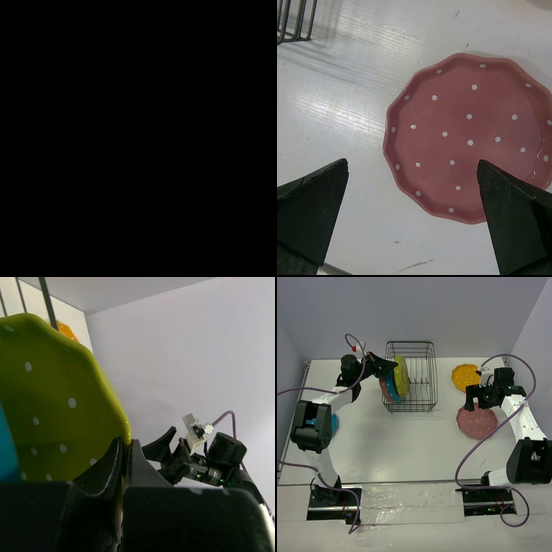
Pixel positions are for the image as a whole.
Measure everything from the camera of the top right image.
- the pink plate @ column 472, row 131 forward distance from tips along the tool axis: 9.2 centimetres
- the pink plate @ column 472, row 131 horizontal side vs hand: right
